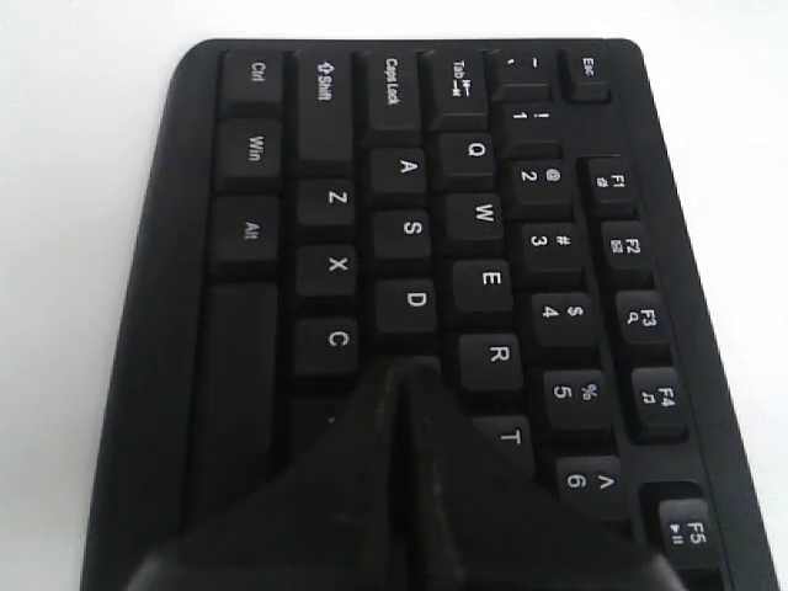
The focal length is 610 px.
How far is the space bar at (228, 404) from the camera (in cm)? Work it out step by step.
Physical span ≈ 1.8 cm
Edges: (194, 402), (273, 407)
Span in the image = √((273 - 194)² + (407 - 402)²) = 79 px
Distance = focal length × physical span / span in the image = 610 × 1.8 / 79 = 13.9 cm
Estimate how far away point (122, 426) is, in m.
0.135
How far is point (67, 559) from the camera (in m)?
0.135
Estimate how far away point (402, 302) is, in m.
0.145
